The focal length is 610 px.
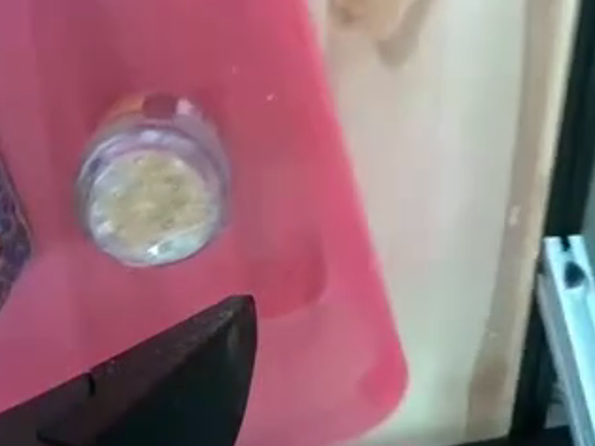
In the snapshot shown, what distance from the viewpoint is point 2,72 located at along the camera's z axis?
200 millimetres

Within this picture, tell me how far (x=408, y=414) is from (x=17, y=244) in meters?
0.175

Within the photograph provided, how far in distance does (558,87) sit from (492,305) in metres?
0.098

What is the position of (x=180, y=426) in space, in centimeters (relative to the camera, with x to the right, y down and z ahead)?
(-1.5, 2.6, 8.3)

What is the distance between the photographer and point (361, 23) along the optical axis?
8.18 inches

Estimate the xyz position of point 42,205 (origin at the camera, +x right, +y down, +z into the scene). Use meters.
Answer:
(-0.082, -0.006, 0.217)

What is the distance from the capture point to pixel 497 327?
0.879 ft

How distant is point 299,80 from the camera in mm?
212

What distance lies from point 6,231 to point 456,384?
7.51 inches

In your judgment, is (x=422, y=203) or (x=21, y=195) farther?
(x=422, y=203)

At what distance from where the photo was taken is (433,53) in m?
0.215

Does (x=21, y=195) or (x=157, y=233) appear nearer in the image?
(x=157, y=233)

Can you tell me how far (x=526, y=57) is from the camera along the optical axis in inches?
8.67

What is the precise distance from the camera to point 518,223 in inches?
9.79

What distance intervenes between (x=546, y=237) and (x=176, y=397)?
21.1cm

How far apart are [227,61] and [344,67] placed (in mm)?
40

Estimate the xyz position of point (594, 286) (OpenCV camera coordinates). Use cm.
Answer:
(12.8, 2.8, 24.9)

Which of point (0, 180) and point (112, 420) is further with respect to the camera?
point (0, 180)

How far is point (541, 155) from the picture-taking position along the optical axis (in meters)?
0.238

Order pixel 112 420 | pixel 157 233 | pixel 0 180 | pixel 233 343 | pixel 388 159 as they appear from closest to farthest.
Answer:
pixel 112 420
pixel 233 343
pixel 157 233
pixel 0 180
pixel 388 159

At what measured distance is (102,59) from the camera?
0.662 ft

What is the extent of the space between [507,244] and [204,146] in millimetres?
145

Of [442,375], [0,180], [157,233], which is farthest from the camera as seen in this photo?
[442,375]
